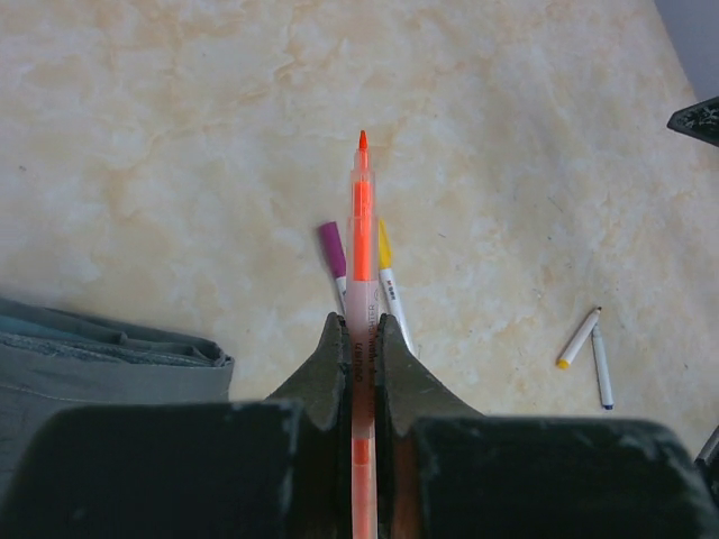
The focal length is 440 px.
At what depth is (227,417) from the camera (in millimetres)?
34

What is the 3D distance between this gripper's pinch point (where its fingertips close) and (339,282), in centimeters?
17.1

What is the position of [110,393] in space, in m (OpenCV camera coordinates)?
(-0.126, 0.061, 0.216)

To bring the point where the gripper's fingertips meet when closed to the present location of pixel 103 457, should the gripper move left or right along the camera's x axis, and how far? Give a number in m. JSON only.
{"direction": "left", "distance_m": 0.020}

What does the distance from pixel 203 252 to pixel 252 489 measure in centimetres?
27.5

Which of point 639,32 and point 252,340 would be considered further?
point 639,32

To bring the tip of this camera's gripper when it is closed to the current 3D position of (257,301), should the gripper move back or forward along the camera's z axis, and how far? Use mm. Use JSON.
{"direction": "forward", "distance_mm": 148}

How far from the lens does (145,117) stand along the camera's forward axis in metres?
0.283

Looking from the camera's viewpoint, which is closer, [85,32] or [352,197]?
[352,197]

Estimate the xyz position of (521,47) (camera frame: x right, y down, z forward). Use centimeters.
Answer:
(16.7, -23.7, 46.3)

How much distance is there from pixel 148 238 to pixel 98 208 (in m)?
0.033

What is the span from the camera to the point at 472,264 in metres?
0.386

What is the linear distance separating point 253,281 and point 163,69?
155 millimetres

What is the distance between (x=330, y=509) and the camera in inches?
2.32

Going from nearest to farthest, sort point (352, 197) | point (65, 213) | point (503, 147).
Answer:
1. point (352, 197)
2. point (65, 213)
3. point (503, 147)

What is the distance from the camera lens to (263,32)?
0.331 metres

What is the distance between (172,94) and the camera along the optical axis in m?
0.293

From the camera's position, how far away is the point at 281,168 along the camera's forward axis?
0.320 m

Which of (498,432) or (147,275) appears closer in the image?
(498,432)

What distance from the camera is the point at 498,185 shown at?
416 mm

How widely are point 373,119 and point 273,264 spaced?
151 mm

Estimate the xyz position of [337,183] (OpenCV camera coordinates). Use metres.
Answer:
(-0.021, -0.067, 0.339)

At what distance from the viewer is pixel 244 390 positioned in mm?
284

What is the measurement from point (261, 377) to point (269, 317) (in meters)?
0.040

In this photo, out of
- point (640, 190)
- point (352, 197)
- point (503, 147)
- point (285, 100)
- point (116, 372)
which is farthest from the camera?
point (640, 190)

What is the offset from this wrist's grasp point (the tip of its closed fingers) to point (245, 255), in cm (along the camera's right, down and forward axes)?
(-8.2, -2.9, 14.9)

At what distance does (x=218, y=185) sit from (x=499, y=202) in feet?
0.831
